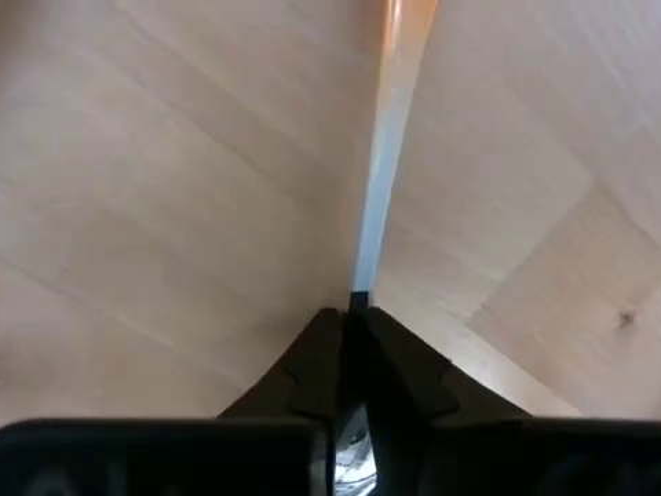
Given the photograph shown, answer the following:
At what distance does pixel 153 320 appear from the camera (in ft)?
0.308

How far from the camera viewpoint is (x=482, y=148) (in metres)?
0.094

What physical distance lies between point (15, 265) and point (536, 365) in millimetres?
122

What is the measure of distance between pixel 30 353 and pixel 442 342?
93 mm

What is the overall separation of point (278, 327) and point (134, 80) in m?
0.058

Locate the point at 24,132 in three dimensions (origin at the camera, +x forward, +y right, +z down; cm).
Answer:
(7.8, -5.6, -2.1)

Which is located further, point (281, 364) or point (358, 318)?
point (358, 318)

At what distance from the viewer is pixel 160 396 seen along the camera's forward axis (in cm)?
10.0

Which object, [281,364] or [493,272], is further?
[493,272]

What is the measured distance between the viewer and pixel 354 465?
0.352 feet

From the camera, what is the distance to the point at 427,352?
80 millimetres

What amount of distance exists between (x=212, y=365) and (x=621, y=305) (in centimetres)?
10.1

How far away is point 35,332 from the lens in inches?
3.56

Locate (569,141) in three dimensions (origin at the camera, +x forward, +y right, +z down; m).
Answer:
(0.096, 0.050, -0.023)

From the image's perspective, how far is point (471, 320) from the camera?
0.107 m

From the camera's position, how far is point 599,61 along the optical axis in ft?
0.302

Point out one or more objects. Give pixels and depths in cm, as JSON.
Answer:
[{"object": "slim orange-handled utensil", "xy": [382, 179], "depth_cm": 9.2}]
